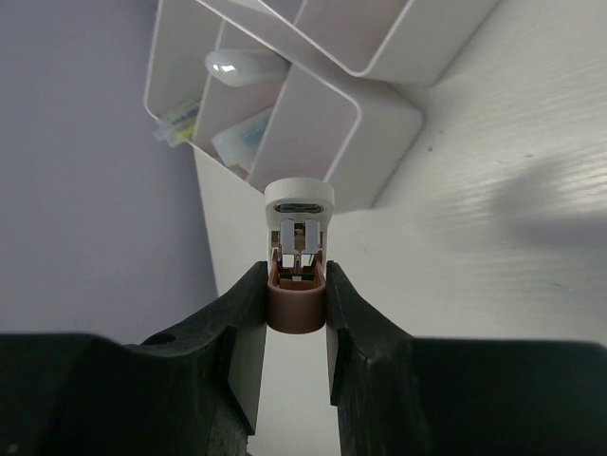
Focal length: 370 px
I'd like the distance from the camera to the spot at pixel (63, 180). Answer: About 18.5 inches.
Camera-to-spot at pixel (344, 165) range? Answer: About 9.5 inches.
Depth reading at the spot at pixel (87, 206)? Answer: About 19.0 inches.
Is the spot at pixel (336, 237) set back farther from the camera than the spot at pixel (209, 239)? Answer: No.
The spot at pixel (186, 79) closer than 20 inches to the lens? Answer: Yes.
